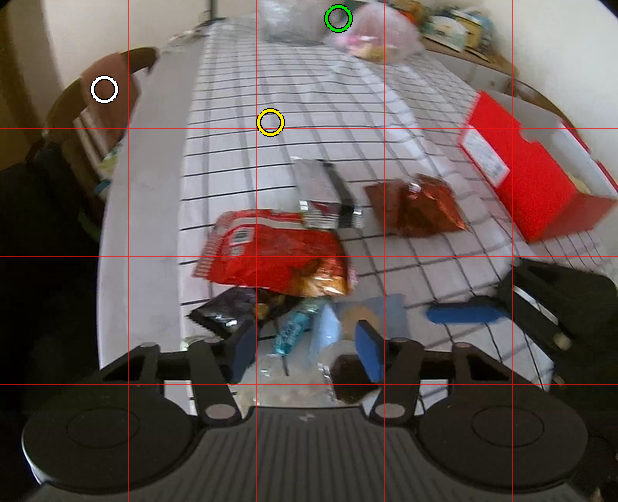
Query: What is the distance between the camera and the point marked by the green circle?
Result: 554mm
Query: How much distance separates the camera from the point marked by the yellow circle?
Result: 366mm
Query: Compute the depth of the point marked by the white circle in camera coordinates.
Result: 496mm
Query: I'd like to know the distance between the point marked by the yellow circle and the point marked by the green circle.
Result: 491mm
